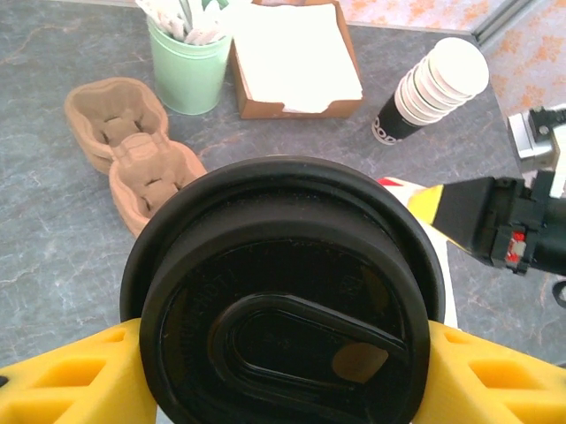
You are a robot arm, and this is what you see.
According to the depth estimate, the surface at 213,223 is 7.8 centimeters from the camera.
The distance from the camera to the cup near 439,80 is 47.0 centimeters.
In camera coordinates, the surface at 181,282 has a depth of 7.6 centimeters.
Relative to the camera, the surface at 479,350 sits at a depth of 7.4 centimeters.
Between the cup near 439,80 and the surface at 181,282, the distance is 50.1 centimeters.
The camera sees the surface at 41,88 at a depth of 50.5 centimeters.
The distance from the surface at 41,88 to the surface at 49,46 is 7.5 centimeters.
